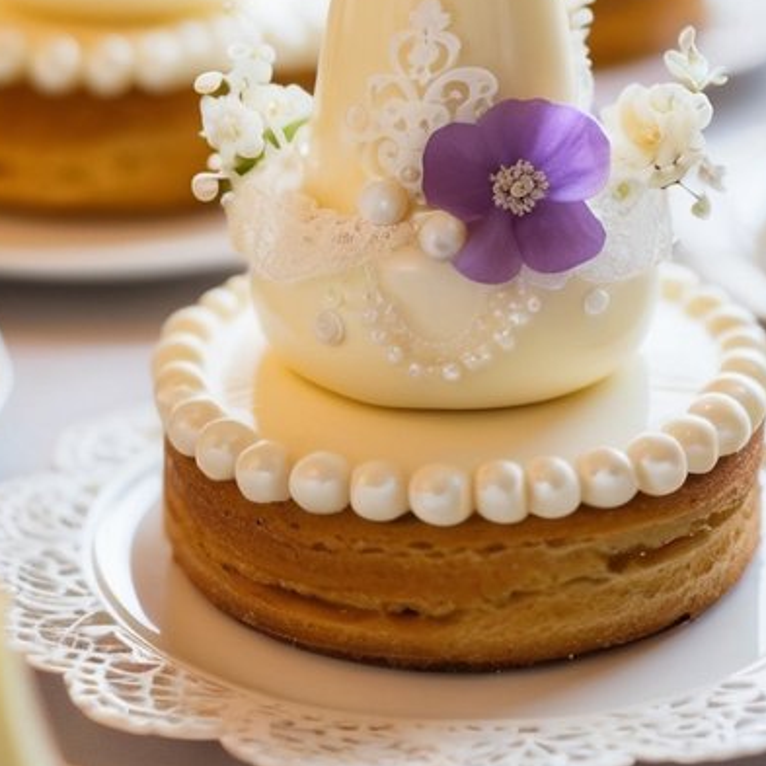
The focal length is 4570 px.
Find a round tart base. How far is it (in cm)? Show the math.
Location: (466, 494)
Edges: (164, 499), (755, 490)
Size in pixels = √((755 − 164)² + (499 − 490)²) = 591 px
Actual size ≈ 8.2 cm
Depth = focal length × actual size / size in pixels = 4570 × 8.2 / 591 = 63.4 cm
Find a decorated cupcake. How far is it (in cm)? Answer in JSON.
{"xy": [466, 225], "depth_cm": 62.7}
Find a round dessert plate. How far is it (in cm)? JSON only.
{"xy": [527, 722], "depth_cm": 61.4}
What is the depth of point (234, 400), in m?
0.648
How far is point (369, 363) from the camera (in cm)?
63.2
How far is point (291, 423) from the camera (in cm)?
63.7
